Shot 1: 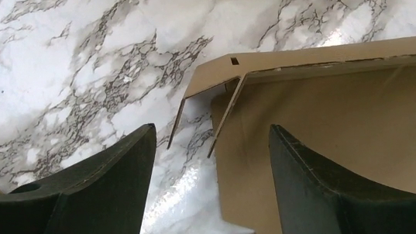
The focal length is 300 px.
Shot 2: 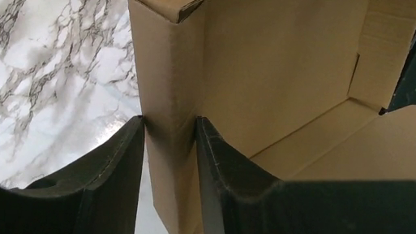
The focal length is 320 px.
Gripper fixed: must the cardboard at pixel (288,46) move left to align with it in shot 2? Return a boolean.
true
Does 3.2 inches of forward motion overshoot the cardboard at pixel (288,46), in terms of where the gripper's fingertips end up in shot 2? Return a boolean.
true
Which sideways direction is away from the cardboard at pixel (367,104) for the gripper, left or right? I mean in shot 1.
left
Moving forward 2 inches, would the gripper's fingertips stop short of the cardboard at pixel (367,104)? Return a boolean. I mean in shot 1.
true
